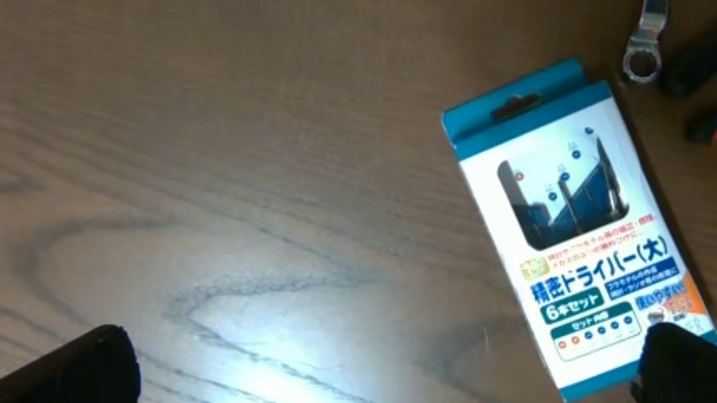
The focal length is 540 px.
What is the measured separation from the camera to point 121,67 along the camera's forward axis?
0.30 metres

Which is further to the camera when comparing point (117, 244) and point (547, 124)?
point (117, 244)

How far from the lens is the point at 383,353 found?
0.29 metres

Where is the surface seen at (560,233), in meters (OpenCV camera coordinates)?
(0.093, 0.015, 0.248)

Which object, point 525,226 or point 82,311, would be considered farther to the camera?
point 82,311

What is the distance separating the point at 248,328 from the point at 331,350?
0.152 ft

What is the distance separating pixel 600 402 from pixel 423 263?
0.366 feet

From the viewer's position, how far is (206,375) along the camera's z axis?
0.988 feet

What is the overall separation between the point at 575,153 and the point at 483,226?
0.192 feet

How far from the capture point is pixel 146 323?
0.998 ft

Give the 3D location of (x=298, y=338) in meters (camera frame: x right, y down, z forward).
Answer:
(-0.031, 0.072, 0.292)

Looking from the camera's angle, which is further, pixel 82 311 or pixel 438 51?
pixel 82 311

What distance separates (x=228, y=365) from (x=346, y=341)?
6.6 centimetres

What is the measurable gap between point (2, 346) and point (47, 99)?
0.468 feet

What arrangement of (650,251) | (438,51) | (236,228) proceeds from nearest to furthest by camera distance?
(650,251)
(438,51)
(236,228)

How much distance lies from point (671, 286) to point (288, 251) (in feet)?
0.61

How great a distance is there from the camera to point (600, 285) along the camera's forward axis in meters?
0.24

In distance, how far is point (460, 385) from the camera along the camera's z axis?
0.28m

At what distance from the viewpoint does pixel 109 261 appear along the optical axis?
12.02 inches

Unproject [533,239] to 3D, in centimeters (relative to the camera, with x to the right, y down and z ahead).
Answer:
(8.1, 1.8, 25.0)

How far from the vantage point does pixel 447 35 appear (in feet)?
0.89

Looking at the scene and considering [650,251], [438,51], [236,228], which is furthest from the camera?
[236,228]

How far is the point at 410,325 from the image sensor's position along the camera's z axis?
0.930 feet
